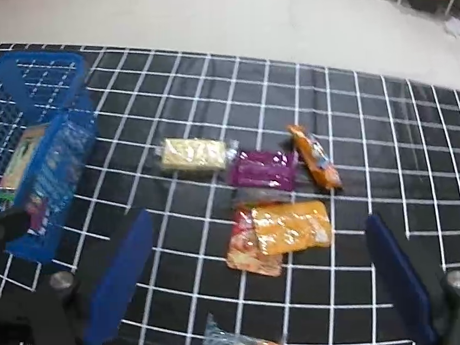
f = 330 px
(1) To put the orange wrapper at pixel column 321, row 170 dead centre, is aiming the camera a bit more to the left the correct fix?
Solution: no
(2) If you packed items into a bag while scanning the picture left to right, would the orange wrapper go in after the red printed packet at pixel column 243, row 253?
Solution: yes
